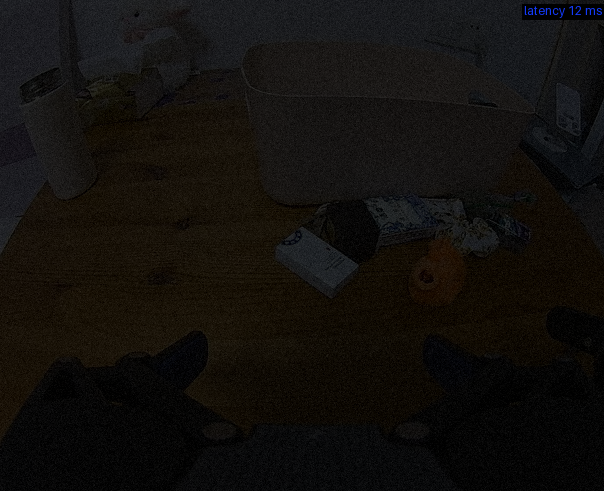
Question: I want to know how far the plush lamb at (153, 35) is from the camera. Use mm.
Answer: Approx. 452 mm

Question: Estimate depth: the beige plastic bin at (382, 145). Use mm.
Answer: Approx. 263 mm

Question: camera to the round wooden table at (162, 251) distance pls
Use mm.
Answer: Approx. 274 mm

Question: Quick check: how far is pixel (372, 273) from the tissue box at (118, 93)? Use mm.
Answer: Approx. 487 mm

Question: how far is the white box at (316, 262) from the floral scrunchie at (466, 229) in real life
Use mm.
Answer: Approx. 142 mm

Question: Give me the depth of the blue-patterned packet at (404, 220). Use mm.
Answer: Approx. 275 mm

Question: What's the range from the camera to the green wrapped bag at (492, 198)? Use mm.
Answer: Approx. 283 mm

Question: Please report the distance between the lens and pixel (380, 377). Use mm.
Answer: Approx. 203 mm

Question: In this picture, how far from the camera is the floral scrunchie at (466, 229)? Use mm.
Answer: Approx. 271 mm

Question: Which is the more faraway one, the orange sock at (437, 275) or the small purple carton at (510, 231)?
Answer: The small purple carton

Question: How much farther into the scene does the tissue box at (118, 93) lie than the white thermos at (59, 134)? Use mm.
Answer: Approx. 168 mm

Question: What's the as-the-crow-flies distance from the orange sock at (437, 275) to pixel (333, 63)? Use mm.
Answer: Approx. 312 mm

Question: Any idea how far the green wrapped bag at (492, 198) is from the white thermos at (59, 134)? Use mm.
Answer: Approx. 460 mm

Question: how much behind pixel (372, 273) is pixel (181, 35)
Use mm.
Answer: Approx. 299 mm

